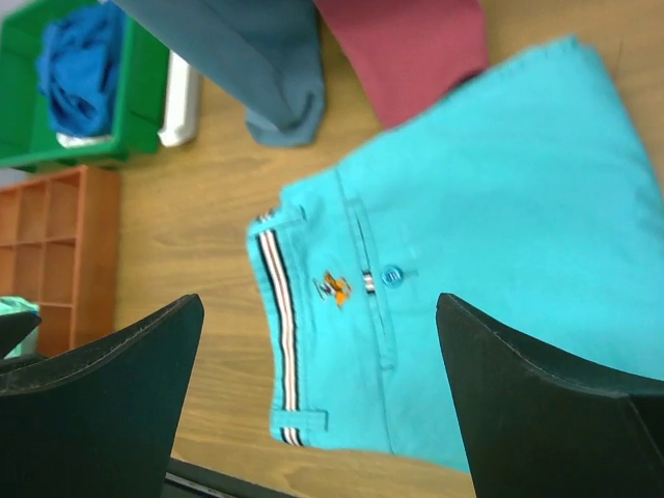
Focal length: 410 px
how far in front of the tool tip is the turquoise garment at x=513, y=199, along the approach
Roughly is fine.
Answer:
Estimated 11cm.
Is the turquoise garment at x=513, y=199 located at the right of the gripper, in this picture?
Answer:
yes
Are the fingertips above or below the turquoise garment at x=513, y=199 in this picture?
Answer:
The fingertips appear below the turquoise garment at x=513, y=199 in the picture.
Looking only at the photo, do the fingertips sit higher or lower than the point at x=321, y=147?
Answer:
In the photo, the fingertips appear lower than the point at x=321, y=147.
